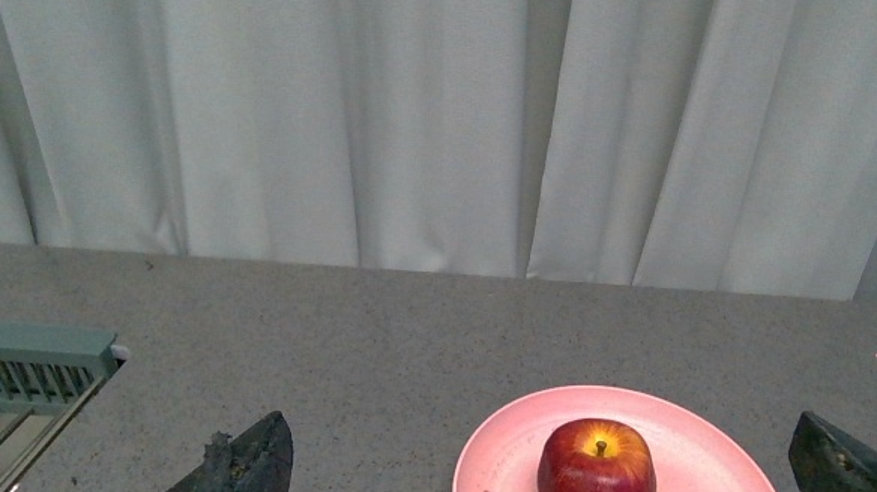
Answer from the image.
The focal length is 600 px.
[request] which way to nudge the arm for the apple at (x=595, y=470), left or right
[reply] right
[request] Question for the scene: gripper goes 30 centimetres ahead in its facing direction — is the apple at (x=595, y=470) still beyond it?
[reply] no
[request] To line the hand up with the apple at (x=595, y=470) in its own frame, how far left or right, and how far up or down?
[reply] right by 6.0 centimetres, then down by 19.2 centimetres
